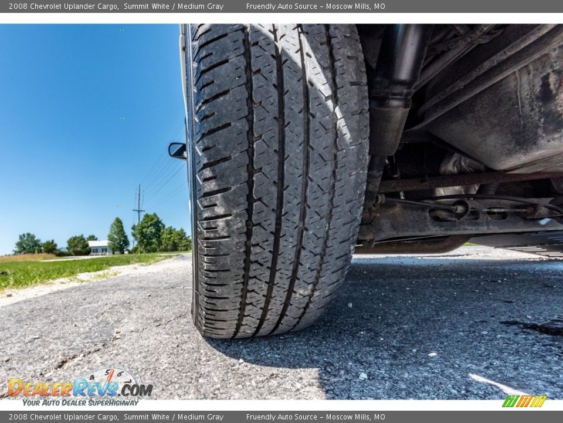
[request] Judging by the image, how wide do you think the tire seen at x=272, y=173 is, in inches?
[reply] 9 inches
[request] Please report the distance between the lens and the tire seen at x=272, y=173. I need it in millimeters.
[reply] 433 millimeters
